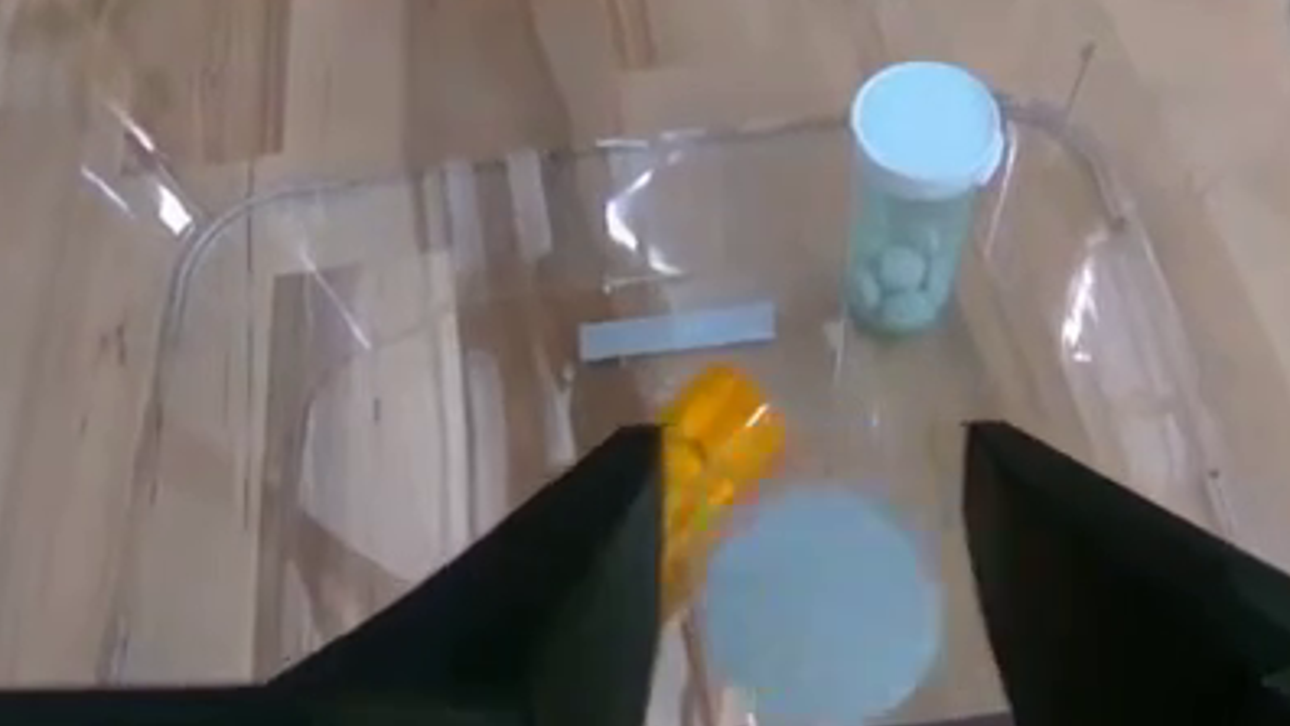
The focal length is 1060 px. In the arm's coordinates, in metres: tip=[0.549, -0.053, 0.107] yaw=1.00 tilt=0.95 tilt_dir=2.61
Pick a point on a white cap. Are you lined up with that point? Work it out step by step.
White cap: at (926, 115)
Going straight down, the gripper lands at: (820, 690)
Offset right in the image: about 0.020 m
Offset up in the image: about 0.077 m
Image right, in the arm's axes = (cos(yaw), sin(yaw)) = (cos(1.00), sin(1.00)) = (0.540, 0.841)
Image up, in the arm's axes = (-sin(yaw), cos(yaw)) = (-0.841, 0.540)
Move = offset right * image right + offset up * image up = 0.020 * (0.540, 0.841) + 0.077 * (-0.841, 0.540) = (-0.054, 0.058) m
Target = tip + move = (0.549, -0.053) + (-0.054, 0.058) = (0.495, 0.005) m
Length of the move = sqrt((-0.054)^2 + 0.058^2) = 0.079 m
Lined up (within 0.02 m)? 0.079 >= 0.02, so no
